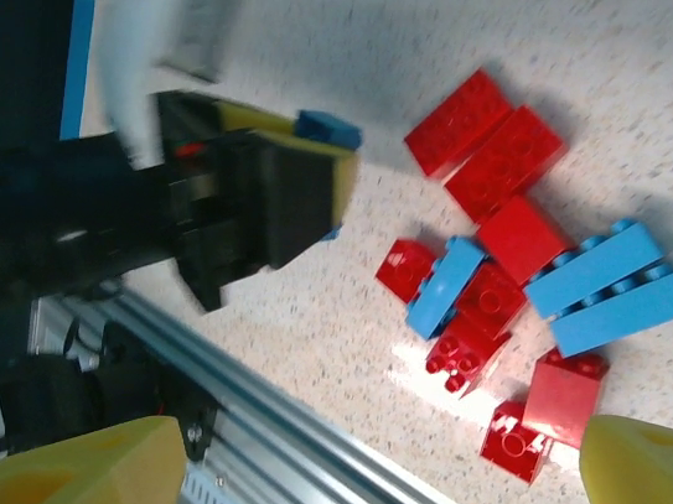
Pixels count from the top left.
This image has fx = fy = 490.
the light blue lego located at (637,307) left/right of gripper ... right
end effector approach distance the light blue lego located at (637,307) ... 0.12 m
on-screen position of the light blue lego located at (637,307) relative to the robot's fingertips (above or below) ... above
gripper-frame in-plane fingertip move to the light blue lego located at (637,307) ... 0.12 m right, 0.05 m down
